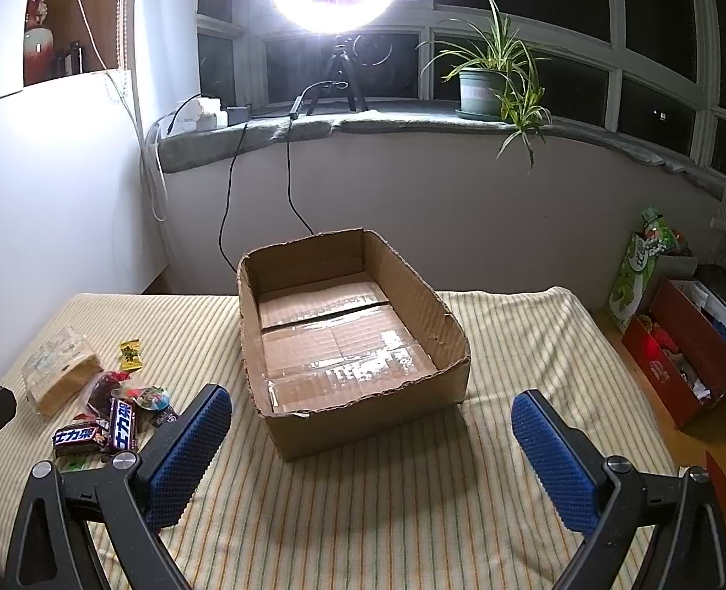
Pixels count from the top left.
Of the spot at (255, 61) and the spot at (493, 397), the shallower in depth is the spot at (493, 397).
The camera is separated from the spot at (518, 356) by 326 millimetres.
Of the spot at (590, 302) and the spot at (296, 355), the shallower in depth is the spot at (296, 355).
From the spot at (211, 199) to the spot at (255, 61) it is 877 millimetres.
